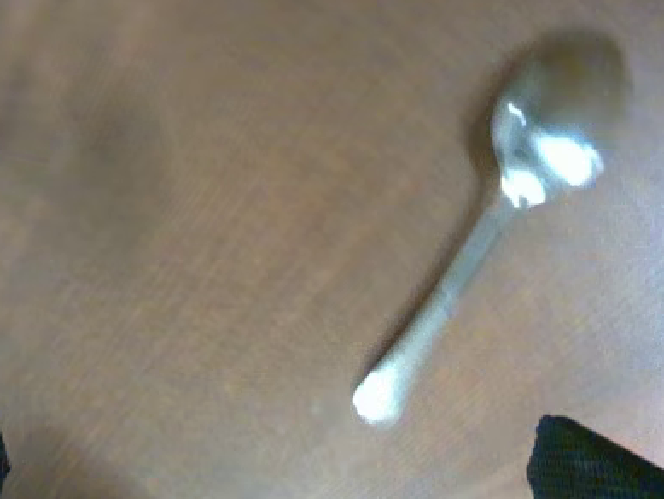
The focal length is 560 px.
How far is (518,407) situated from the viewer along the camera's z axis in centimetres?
26.2

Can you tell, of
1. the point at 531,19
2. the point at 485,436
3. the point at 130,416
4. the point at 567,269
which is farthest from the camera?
the point at 130,416

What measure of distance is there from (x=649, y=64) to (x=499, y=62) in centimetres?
5.3

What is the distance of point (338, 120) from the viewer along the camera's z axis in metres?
0.243

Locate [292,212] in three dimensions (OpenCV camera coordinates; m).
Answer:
(-0.019, -0.017, 0.256)

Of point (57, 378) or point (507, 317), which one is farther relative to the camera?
point (57, 378)

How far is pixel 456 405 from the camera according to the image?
0.266 metres

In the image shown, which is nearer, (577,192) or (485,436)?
(577,192)

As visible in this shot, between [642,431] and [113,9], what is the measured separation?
30.2cm

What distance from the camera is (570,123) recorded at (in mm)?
231

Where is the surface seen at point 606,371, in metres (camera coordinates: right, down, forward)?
(0.116, 0.052, 0.253)

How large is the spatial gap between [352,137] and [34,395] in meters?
0.233

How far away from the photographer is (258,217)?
259 millimetres

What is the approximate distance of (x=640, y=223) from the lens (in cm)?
23.7

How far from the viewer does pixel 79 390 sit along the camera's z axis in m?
0.298

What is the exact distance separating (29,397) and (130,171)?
0.153 metres

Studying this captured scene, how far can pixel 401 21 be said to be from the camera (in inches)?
9.07

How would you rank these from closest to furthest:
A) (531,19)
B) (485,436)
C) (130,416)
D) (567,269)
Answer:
(531,19), (567,269), (485,436), (130,416)

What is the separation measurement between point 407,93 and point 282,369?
14.3cm

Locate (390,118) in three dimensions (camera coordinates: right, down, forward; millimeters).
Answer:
(24, -56, 240)

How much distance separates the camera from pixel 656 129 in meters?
0.228

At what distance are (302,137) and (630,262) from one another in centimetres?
14.5

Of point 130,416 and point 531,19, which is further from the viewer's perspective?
point 130,416
